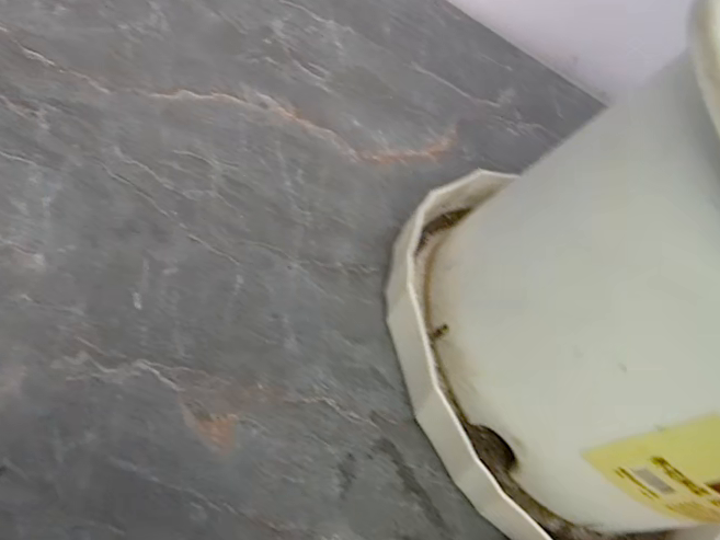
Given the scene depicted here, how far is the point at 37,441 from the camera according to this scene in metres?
0.213

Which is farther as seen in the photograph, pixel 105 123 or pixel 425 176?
pixel 425 176

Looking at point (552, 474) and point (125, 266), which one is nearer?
point (125, 266)

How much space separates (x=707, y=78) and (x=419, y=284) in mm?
124

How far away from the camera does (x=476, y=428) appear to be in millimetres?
317

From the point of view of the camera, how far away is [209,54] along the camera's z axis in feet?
1.084

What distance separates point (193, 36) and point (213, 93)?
0.098 ft

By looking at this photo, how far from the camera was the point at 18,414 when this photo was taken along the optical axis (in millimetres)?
212

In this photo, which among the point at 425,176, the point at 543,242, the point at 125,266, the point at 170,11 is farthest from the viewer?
the point at 425,176

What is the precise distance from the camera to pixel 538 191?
31.2cm

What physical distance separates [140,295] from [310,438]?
77 millimetres

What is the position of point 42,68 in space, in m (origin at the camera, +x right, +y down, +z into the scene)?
(-0.123, -0.075, 0.267)

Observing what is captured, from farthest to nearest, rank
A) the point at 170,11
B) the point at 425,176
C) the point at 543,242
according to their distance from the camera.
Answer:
the point at 425,176 > the point at 170,11 > the point at 543,242

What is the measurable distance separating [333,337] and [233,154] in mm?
81

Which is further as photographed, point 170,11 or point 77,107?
point 170,11

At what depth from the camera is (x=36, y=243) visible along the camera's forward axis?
0.237 meters

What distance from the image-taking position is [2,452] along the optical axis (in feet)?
0.671

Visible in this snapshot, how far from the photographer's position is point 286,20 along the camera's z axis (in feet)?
1.228

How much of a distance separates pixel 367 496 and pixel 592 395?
0.080 metres

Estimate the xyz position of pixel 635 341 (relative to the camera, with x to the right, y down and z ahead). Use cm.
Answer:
(7.7, 1.9, 26.8)

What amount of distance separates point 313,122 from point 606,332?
5.79 inches

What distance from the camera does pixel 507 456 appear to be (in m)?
0.320

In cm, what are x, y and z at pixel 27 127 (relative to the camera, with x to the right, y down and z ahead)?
(-12.2, -5.0, 25.3)
